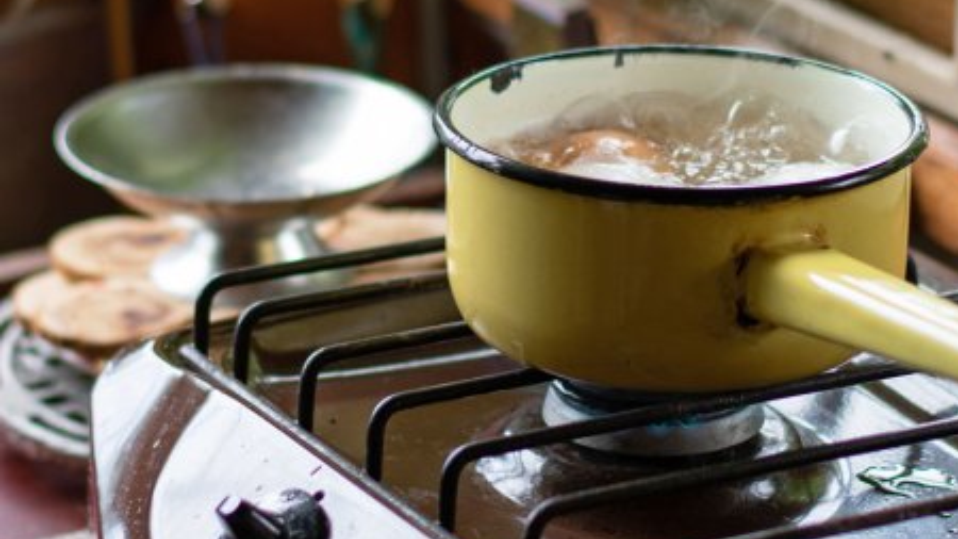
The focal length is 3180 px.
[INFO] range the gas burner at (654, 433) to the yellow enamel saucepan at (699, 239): 11.6 centimetres
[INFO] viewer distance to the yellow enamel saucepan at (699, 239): 107.6 centimetres
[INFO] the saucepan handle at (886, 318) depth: 102.9 centimetres
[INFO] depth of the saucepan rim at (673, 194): 107.1 centimetres
